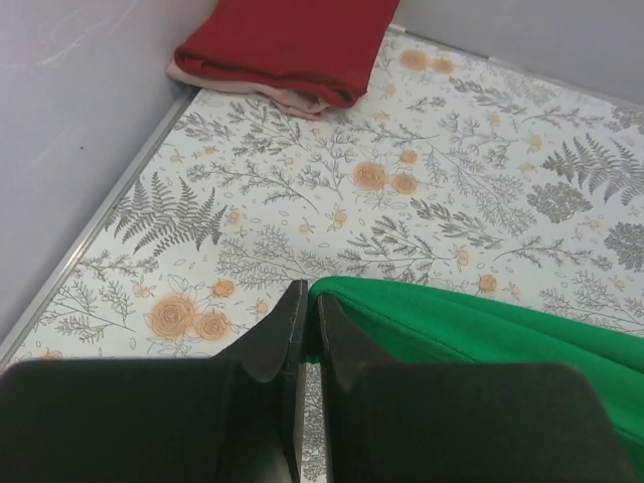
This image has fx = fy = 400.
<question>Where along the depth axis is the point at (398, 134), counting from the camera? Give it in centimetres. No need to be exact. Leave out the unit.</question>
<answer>49</answer>
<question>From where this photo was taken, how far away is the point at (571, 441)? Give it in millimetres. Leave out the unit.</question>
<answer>30</answer>
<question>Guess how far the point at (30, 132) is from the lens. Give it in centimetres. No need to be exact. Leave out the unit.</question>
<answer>34</answer>
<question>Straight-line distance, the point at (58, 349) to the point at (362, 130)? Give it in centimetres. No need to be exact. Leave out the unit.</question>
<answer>40</answer>
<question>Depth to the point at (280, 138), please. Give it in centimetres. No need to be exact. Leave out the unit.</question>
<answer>48</answer>
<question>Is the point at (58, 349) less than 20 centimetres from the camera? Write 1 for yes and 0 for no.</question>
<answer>0</answer>
